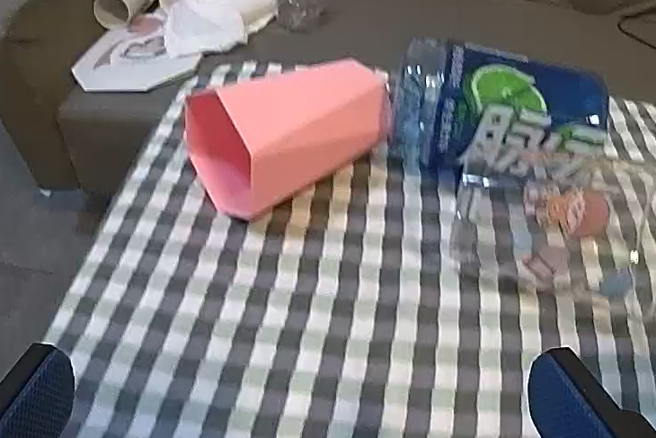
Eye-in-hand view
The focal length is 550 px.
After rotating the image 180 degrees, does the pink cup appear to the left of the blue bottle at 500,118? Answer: no
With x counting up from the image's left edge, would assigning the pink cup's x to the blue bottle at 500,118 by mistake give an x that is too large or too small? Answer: too small
